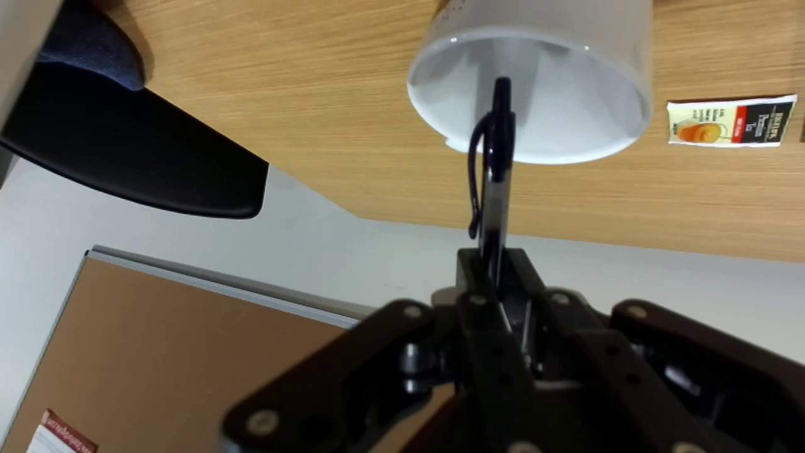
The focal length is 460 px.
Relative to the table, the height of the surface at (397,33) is 0.0 cm.
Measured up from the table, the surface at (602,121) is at 8.4 cm.
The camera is 19.1 cm above the table.
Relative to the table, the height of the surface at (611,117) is 8.5 cm.
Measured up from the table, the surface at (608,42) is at 8.5 cm.
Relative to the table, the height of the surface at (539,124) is 8.0 cm.
